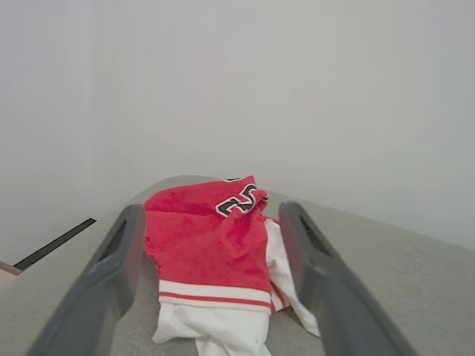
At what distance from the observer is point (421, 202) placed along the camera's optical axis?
651mm

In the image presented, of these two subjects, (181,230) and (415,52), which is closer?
(181,230)

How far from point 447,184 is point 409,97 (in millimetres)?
173

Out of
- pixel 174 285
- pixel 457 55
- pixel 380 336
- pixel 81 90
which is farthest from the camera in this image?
pixel 81 90

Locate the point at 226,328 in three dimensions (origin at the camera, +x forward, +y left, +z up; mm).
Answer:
(250, 8, -111)

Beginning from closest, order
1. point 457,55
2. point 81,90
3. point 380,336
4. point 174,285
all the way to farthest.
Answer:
point 380,336 < point 174,285 < point 457,55 < point 81,90

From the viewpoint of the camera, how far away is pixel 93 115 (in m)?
0.790

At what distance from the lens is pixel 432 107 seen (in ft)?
1.934

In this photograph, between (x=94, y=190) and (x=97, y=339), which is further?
(x=94, y=190)

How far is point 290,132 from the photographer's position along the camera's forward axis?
0.668 meters

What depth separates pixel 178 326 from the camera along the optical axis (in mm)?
254

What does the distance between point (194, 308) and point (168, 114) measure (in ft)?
1.777

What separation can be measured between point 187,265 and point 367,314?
0.218 m

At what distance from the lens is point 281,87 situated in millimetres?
642

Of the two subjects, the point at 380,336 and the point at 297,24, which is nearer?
the point at 380,336

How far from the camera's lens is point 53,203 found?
85.6 cm

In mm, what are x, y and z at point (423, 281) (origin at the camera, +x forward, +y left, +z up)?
(388, -206, -115)

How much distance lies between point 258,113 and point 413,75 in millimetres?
278

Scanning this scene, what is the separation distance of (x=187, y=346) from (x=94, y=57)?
682 millimetres

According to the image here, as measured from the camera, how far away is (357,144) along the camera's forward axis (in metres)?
0.644

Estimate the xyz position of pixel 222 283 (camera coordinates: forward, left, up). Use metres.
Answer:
(0.264, 0.012, -0.082)

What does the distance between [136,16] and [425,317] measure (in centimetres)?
69.6

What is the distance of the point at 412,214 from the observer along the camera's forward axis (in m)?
0.662
